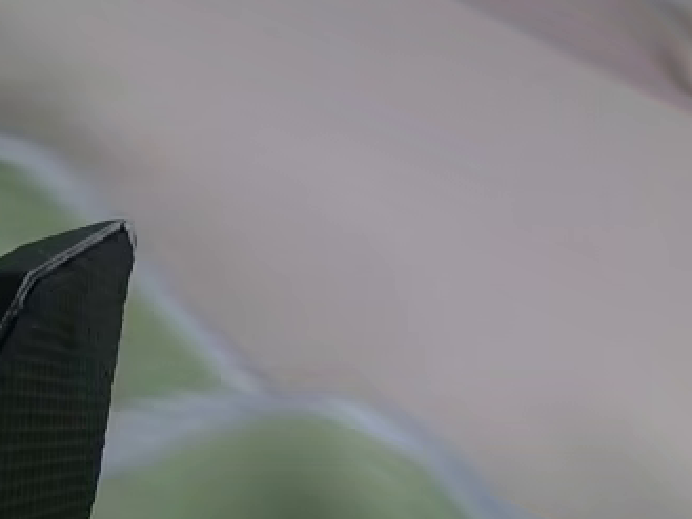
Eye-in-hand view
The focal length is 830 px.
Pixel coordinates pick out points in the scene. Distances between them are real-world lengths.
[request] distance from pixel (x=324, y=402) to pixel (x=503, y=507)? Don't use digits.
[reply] Five centimetres
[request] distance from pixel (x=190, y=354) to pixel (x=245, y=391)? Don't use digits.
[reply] Two centimetres
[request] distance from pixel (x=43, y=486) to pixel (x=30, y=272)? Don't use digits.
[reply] Two centimetres
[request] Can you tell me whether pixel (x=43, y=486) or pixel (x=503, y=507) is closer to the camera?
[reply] Pixel (x=43, y=486)
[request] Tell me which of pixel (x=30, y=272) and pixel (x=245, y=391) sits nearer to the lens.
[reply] Pixel (x=30, y=272)
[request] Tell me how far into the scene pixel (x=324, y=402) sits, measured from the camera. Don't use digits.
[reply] Twenty-three centimetres
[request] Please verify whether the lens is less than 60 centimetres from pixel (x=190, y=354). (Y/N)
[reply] Y
